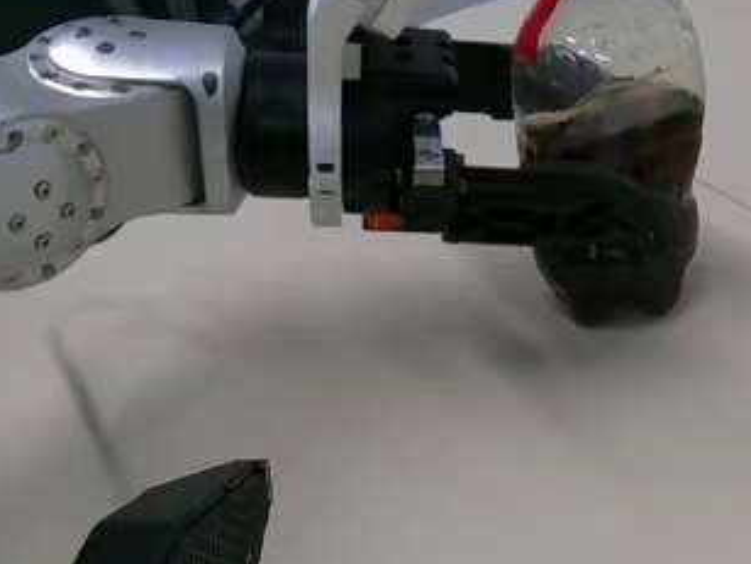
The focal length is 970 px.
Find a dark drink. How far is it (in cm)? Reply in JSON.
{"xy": [640, 130], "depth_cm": 31.9}
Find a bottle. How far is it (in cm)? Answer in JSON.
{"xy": [608, 57], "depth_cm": 30.9}
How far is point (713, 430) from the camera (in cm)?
31.8
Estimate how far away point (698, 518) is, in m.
0.290
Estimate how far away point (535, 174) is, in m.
0.324
